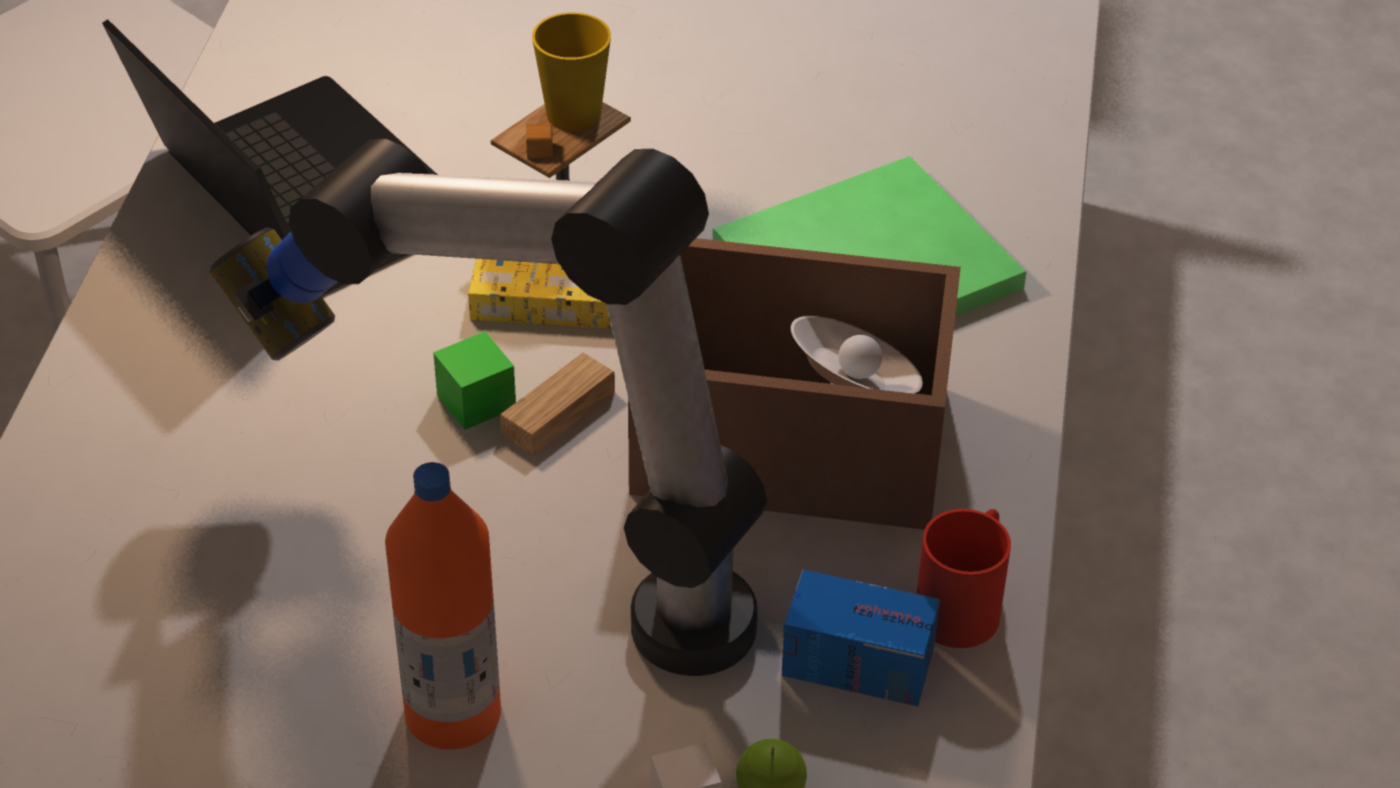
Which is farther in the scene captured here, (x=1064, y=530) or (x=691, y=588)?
(x=1064, y=530)

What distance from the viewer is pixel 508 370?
2.481m

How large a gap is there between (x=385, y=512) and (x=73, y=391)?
37.5 cm

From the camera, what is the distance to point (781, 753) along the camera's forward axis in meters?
2.142

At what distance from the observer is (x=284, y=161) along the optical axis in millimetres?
2783

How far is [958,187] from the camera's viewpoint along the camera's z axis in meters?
2.786

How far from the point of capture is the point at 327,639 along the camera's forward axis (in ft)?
7.547

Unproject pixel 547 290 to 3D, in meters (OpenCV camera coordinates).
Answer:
(-0.161, -0.109, 2.595)

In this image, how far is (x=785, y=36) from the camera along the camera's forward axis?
2987mm

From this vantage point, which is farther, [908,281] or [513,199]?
[908,281]

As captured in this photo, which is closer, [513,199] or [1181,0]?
[513,199]

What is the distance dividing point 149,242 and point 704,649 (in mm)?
855

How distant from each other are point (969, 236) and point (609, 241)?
0.813 metres

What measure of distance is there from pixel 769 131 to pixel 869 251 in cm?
26.2

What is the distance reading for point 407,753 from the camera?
2207 millimetres

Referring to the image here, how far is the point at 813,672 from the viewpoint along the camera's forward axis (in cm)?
225.9

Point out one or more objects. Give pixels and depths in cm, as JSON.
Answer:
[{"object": "cube", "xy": [539, 140], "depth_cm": 258.6}, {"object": "plate", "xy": [827, 347], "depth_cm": 244.1}]

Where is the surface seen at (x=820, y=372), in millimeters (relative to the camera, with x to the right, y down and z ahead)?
(117, -21, 2380)
